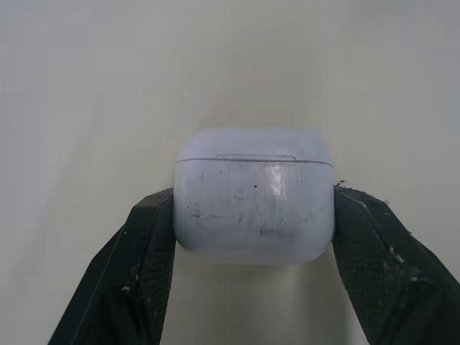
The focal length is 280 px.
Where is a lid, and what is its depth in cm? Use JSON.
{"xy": [231, 144], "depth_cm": 8.5}
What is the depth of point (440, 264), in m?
0.060
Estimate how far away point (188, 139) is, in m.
0.093
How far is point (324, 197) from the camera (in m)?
0.082
